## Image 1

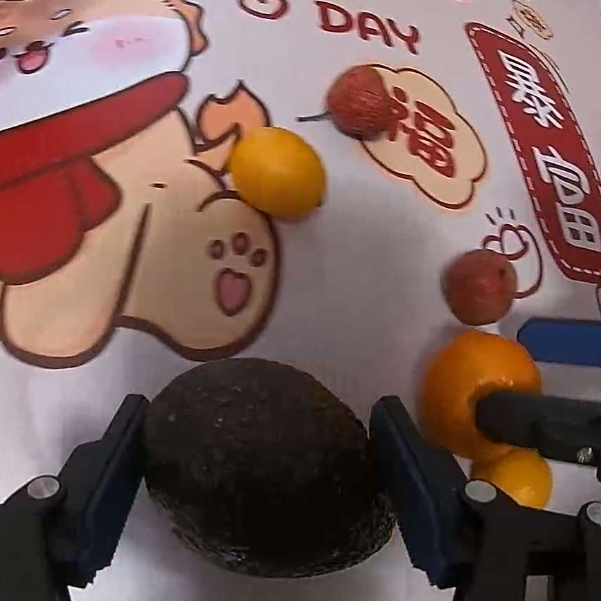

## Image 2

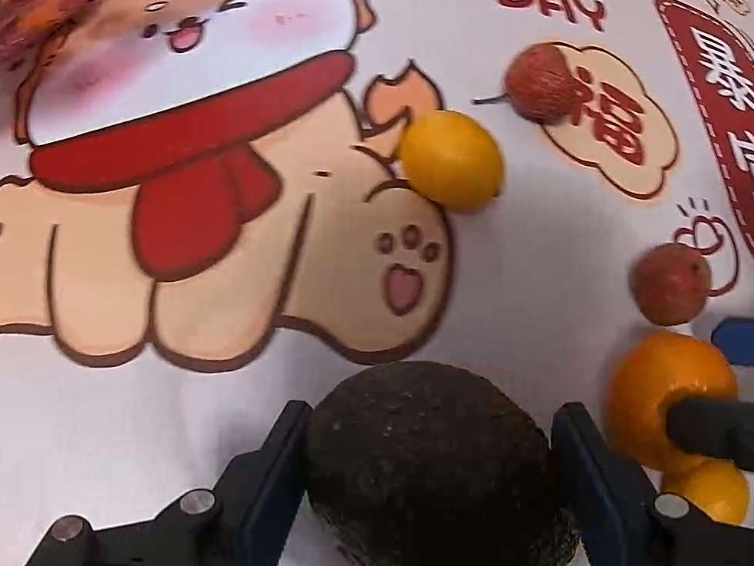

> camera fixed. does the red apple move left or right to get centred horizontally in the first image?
left
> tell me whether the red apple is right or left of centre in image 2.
right
